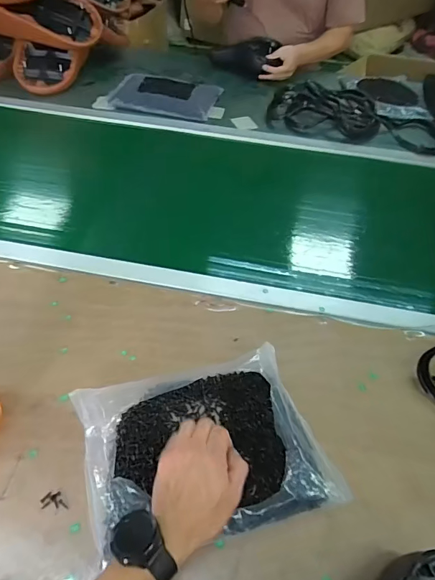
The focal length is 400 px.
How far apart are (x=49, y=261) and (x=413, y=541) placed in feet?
2.259

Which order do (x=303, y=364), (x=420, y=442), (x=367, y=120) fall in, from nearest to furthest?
1. (x=420, y=442)
2. (x=303, y=364)
3. (x=367, y=120)

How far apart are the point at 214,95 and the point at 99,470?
3.438 feet

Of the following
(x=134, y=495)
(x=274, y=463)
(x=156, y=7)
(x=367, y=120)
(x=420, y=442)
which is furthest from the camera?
(x=156, y=7)

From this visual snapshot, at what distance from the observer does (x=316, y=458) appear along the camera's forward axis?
1.698 feet

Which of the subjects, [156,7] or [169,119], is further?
[156,7]

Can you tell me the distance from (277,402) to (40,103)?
1.136 m

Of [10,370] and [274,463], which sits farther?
[10,370]

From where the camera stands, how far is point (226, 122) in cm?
108.5

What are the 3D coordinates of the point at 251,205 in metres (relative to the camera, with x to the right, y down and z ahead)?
(0.102, -0.252, 1.192)

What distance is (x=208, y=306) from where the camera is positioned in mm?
678

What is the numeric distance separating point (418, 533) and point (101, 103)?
1.192 metres

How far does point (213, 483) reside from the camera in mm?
424

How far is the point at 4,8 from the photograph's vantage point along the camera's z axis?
1.064 meters

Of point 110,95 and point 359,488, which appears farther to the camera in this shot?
point 110,95

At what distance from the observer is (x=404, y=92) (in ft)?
4.010

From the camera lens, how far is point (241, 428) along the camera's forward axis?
537 millimetres

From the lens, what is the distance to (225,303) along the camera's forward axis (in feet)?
2.233

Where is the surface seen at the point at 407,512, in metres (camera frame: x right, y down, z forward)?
(0.238, 0.278, 0.511)

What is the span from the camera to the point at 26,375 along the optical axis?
23.04 inches

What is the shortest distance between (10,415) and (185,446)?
0.260 m

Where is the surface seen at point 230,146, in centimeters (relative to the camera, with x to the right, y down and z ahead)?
(3.8, -41.7, 115.7)

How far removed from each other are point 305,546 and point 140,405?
0.856 ft
